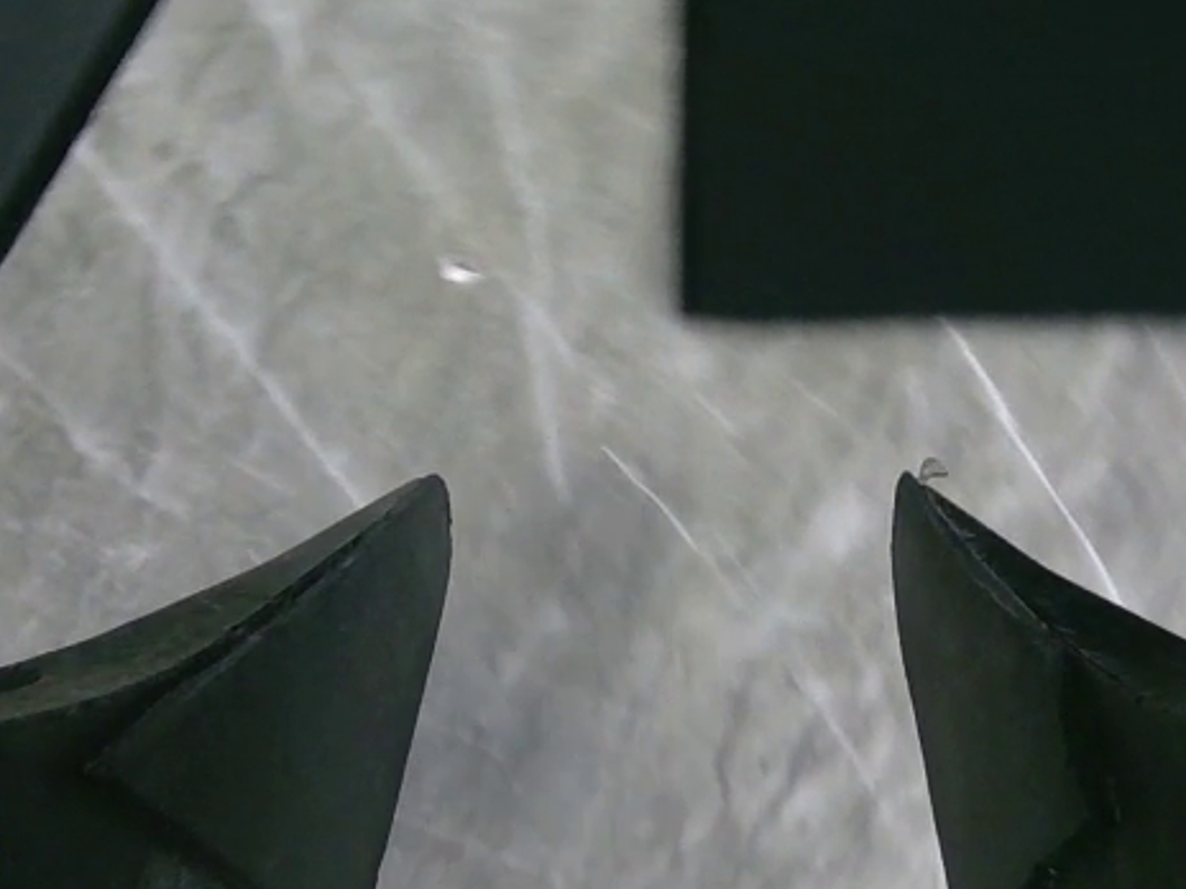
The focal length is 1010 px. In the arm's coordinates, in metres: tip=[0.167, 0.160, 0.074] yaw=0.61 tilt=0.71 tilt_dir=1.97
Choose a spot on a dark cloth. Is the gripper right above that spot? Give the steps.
Dark cloth: at (1136, 42)
Where the gripper would land: (621, 407)
Offset right in the image ≈ 0.114 m
Offset up in the image ≈ 0.078 m
Image right, in the arm's axes = (cos(yaw), sin(yaw)) = (cos(0.61), sin(0.61)) = (0.820, 0.573)
Image up, in the arm's axes = (-sin(yaw), cos(yaw)) = (-0.573, 0.820)
Move = offset right × image right + offset up × image up = 0.114 × (0.820, 0.573) + 0.078 × (-0.573, 0.820) = (0.049, 0.129) m
New position = tip + move = (0.167, 0.160) + (0.049, 0.129) = (0.216, 0.289) m
Distance to move = √(0.049² + 0.129²) = 0.138 m
Lined up (within 0.02 m)? 0.138 ≥ 0.02, so no
